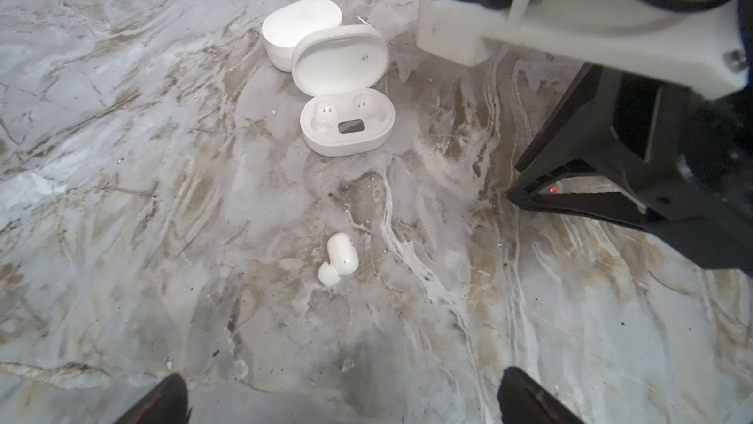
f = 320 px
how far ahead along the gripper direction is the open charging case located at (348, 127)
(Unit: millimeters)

132 mm

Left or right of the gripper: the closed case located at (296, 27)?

left

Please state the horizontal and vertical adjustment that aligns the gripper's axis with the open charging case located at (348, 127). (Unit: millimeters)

right by 6 mm, then up by 45 mm

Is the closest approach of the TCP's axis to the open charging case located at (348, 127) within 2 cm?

no

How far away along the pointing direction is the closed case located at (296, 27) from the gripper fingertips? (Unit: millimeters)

189 mm

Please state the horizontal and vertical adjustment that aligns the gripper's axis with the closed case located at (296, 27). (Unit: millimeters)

left by 28 mm, then up by 97 mm

